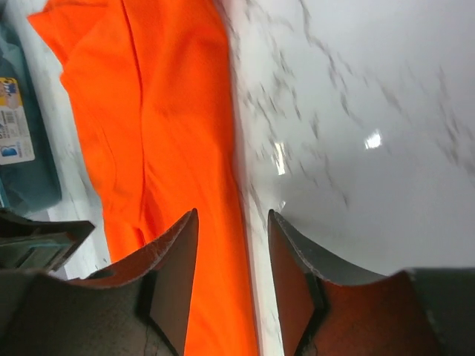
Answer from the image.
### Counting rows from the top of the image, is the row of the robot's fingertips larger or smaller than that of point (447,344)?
smaller

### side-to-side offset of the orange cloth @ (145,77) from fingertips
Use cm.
left: 5.6

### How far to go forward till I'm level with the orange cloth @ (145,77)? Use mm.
91

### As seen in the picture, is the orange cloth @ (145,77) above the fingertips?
yes

